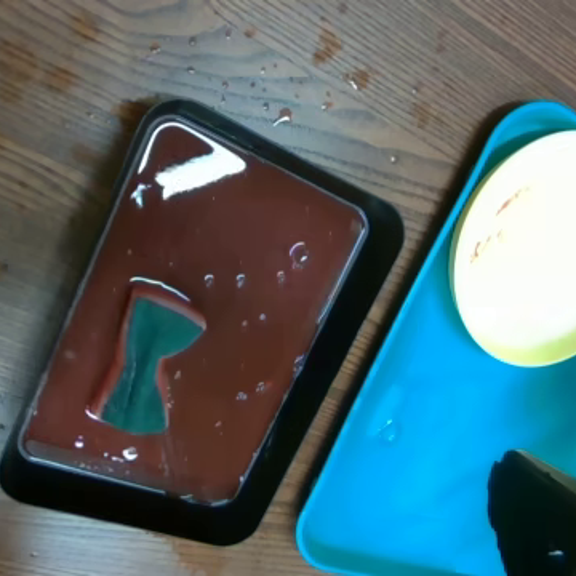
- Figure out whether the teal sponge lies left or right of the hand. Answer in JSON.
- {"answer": "left"}
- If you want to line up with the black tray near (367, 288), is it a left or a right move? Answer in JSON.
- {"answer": "right"}
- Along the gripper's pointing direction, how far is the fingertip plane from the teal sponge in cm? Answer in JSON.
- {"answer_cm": 23.2}
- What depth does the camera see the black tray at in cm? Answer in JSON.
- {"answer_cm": 37.6}
